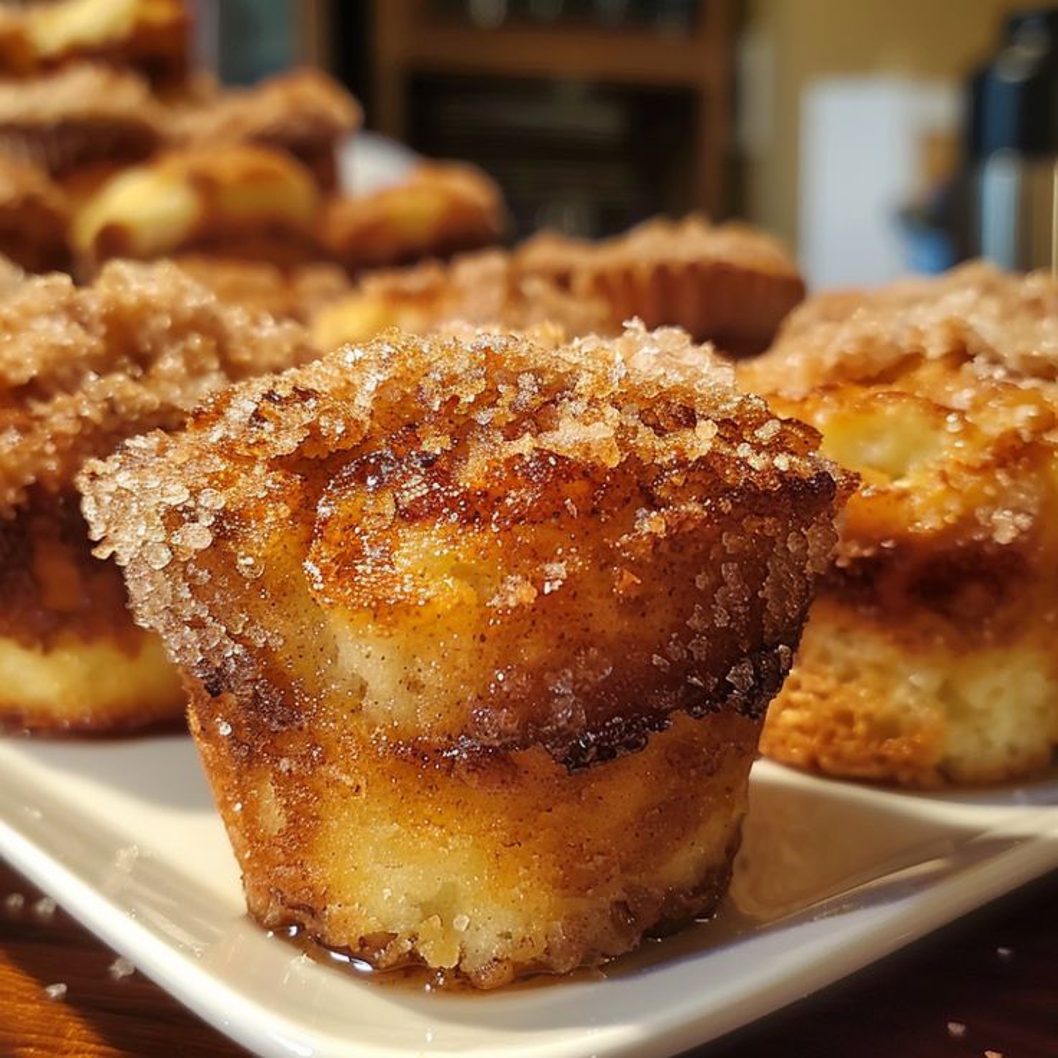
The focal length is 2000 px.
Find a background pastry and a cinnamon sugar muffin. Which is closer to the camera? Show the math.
Background pastry: at (453, 302), depth ~ 36.1 cm
Cinnamon sugar muffin: at (477, 633), depth ~ 19.9 cm
Comparison: 19.9 < 36.1
Answer: cinnamon sugar muffin
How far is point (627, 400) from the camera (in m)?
0.209
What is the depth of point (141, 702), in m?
0.263
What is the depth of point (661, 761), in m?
0.208
